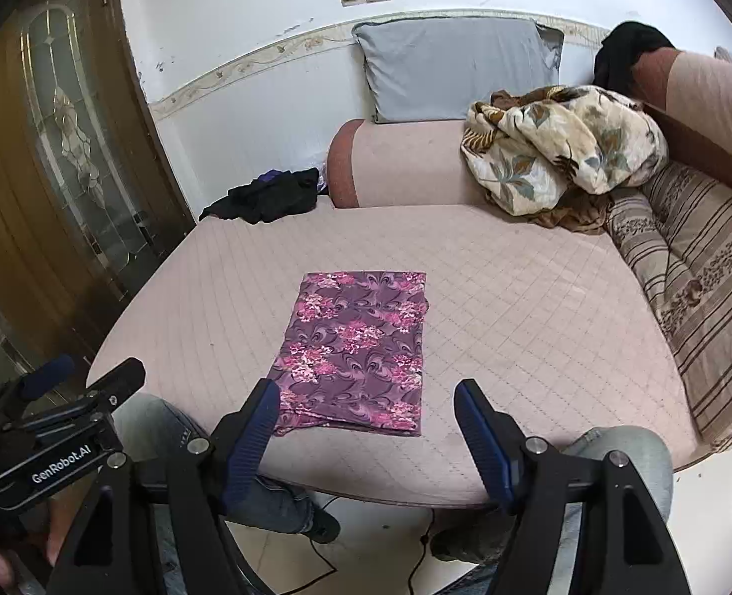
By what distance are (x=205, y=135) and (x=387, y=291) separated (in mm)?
1095

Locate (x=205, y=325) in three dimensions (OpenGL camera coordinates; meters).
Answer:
(-0.349, -0.059, -0.600)

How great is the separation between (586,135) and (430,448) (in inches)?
26.18

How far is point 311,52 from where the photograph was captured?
73.4cm

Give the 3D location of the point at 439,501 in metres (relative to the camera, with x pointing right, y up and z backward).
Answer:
(0.087, -0.241, -0.298)

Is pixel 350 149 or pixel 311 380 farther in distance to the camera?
pixel 350 149

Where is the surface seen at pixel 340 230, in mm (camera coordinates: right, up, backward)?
(-65, 170, -771)

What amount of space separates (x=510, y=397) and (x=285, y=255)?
585mm

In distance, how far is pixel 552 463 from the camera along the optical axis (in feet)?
0.205

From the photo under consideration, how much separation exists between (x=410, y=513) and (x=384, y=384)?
0.462 metres

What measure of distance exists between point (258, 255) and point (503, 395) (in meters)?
0.651

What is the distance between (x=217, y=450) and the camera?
70mm

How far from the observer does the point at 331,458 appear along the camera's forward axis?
363mm

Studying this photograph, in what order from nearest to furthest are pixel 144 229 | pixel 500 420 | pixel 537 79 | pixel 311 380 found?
pixel 500 420
pixel 311 380
pixel 537 79
pixel 144 229

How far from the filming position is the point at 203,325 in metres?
0.598

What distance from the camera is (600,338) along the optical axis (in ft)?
1.316

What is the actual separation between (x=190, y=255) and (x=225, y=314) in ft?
1.280

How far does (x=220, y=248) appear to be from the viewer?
2.739 feet

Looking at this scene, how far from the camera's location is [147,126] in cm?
94.1

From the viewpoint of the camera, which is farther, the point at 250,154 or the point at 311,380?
the point at 250,154

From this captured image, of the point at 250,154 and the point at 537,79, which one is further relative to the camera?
the point at 250,154

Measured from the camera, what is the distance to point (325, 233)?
30.50 inches

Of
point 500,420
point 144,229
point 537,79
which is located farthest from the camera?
point 144,229
